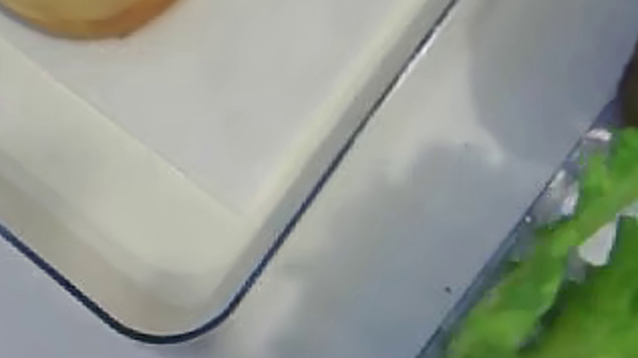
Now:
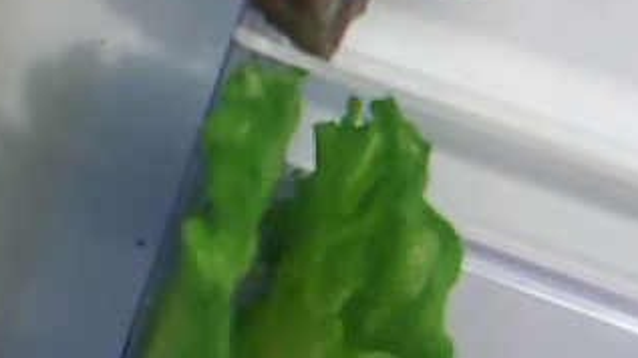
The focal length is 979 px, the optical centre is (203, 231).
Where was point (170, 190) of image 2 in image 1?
[485, 256]
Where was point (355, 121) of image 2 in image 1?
out of view
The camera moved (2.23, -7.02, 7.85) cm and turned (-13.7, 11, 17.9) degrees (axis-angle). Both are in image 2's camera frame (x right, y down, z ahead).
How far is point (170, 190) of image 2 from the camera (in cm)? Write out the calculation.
In image 1: (485, 256)
Lens distortion: small
Without the rotation = (485, 256) rotated by (13.7, -11, -17.9) degrees = (255, -34)
Shift in y = -34 - 190 = -224 px
Pixels from centre = -34 - 231 = -265 px
Depth = (focal length * move down - pixels from centre * move ahead) / shift = (979 * (-7.02) - (-265) * 7.85) / (-224) = (-6872.58 - (-2080.25)) / (-224) = -4792.33 / (-224) = 21.4 cm
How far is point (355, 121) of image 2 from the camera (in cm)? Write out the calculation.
In image 1: out of view, so can't triangulate
Estimated depth ≈ 15.5 cm
